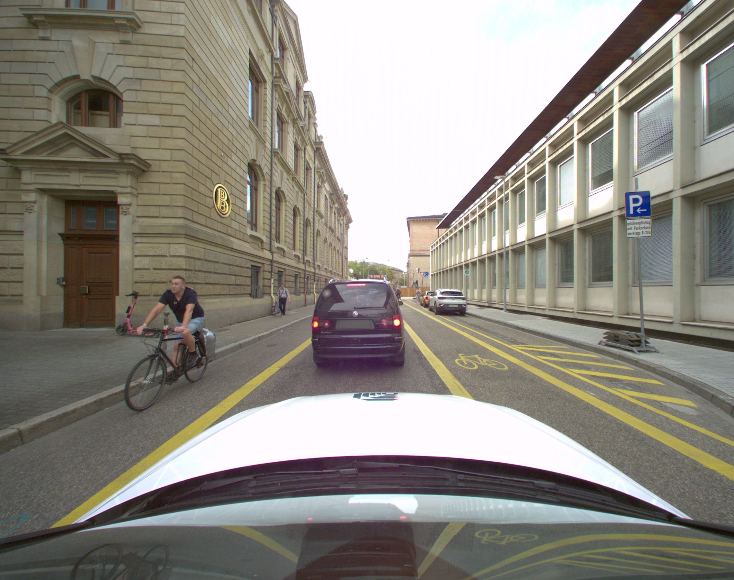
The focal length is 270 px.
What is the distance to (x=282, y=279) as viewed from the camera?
58.0 feet

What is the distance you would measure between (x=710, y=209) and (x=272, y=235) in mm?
16798

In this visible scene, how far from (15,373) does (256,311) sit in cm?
871

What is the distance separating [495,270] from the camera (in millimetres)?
21068

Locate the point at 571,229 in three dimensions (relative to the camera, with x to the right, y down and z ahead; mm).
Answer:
(8670, -2502, 11919)

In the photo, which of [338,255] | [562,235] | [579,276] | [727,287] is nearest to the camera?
[727,287]

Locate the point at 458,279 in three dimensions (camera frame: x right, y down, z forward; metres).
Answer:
(9.08, -0.88, 29.08)

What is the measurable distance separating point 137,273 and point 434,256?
3866 centimetres

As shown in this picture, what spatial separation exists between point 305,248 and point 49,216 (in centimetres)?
1713

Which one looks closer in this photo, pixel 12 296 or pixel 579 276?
pixel 12 296

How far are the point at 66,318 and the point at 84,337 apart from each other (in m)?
2.16

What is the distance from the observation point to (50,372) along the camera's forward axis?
470 centimetres

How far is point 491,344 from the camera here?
25.5 feet

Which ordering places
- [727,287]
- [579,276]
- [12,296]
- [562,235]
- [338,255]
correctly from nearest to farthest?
[727,287], [12,296], [579,276], [562,235], [338,255]

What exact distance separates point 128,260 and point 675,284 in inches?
619

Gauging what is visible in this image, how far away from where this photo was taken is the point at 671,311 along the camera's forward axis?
7866mm

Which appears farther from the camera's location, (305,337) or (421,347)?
(305,337)

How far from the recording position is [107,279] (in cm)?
870

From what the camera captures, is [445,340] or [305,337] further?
[305,337]

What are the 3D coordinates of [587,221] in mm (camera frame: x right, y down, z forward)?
(8634, -2662, 11027)

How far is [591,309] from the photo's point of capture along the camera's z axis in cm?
1120

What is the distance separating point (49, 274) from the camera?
8100 mm

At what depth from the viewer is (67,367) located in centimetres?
487
